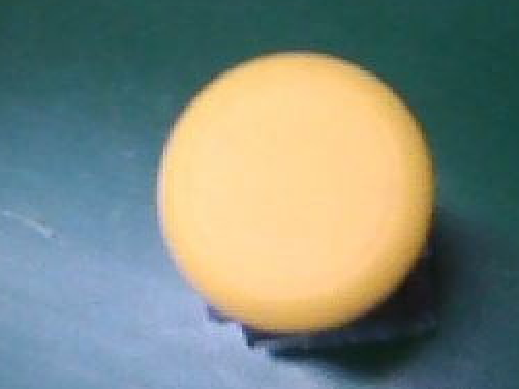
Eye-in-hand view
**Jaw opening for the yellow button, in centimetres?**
3.9 cm

